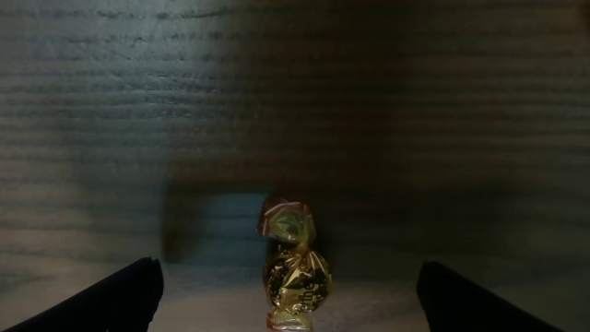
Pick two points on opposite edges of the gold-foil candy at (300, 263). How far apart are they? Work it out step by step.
Real size ~ 2.0 cm
Edges: (265, 267), (326, 261)
Apparent size = sqrt((326 - 265)**2 + (267 - 261)**2) = 61 px
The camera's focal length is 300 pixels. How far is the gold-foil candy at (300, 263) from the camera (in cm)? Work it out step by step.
Depth = focal length * real size / apparent size = 300 * 2.0 / 61 = 9.8 cm
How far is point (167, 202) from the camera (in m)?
0.095
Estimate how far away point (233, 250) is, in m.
0.103
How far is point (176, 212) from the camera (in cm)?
9.7
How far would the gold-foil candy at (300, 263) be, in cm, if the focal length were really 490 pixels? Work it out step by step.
Depth = focal length * real size / apparent size = 490 * 2.0 / 61 = 16.1 cm
